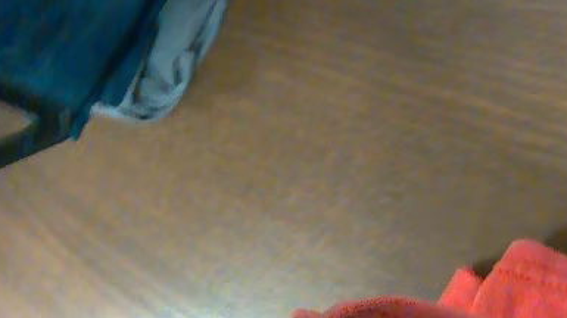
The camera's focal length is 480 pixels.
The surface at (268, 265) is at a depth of twenty-seven centimetres.
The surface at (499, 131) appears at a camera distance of twenty-one centimetres.
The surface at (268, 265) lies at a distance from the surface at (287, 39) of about fourteen centimetres.
